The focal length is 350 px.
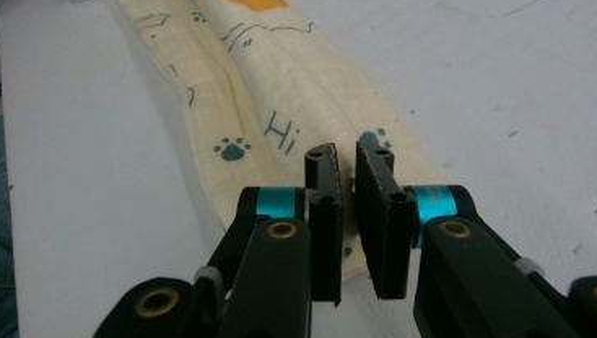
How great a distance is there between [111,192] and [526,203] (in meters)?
0.188

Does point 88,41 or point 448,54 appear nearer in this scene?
point 448,54

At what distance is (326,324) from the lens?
12.9 cm

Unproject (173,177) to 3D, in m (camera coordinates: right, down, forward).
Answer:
(-0.062, 0.004, 0.176)

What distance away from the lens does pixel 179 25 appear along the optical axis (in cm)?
22.3

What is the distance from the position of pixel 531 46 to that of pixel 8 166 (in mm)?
291

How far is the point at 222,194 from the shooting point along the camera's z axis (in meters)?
0.157

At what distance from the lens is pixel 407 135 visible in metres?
0.153

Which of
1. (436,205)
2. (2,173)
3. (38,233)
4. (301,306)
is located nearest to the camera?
(301,306)

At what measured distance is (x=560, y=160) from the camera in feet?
0.464

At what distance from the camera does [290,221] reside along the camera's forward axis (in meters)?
0.070

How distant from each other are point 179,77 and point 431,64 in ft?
0.447

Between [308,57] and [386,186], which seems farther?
[308,57]

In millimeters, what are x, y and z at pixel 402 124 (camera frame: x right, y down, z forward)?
(47, -20, 157)

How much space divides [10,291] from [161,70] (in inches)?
8.72

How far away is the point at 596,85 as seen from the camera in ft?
0.507

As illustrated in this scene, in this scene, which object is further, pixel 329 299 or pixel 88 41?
pixel 88 41

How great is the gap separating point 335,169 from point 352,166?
0.021m

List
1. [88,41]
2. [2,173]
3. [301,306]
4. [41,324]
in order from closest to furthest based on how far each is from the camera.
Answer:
[301,306], [41,324], [88,41], [2,173]

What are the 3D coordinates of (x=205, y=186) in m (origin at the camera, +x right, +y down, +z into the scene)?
(-0.042, 0.008, 0.162)

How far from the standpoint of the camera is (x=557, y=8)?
0.595 ft

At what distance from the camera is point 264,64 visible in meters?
0.155

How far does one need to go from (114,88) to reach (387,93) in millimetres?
165
